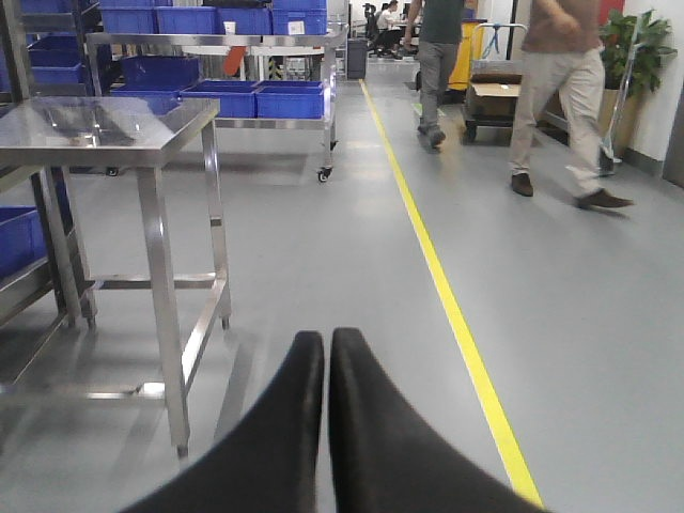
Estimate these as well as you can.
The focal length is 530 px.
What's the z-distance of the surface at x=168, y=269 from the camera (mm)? roughly 1116 millimetres
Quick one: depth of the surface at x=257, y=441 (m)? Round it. roughly 0.06 metres
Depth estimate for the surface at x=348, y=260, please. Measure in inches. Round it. roughly 90 inches
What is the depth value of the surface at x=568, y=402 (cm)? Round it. roughly 146 centimetres
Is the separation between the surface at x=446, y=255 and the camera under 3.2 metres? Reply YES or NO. YES
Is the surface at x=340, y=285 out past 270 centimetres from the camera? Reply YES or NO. NO
